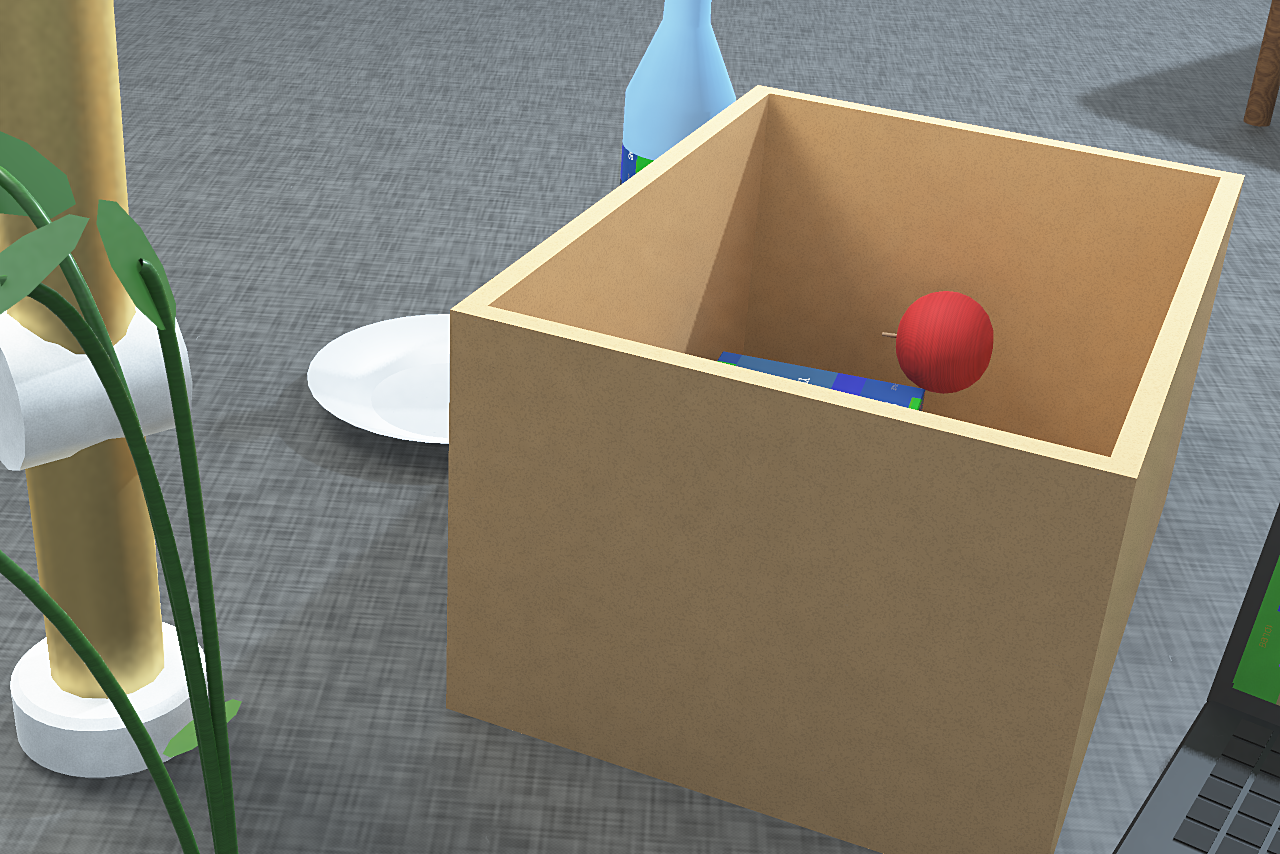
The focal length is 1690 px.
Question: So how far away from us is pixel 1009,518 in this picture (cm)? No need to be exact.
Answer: 68 centimeters

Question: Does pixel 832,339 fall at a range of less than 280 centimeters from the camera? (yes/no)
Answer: yes

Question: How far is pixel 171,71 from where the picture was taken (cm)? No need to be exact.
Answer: 174 centimeters

